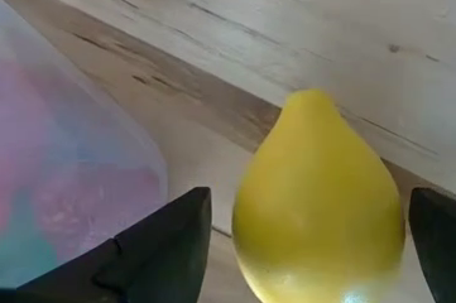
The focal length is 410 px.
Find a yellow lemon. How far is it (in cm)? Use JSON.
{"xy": [316, 216], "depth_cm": 9.1}
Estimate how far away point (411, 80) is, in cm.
12.1
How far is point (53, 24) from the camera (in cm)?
14.1
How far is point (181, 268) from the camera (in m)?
0.081
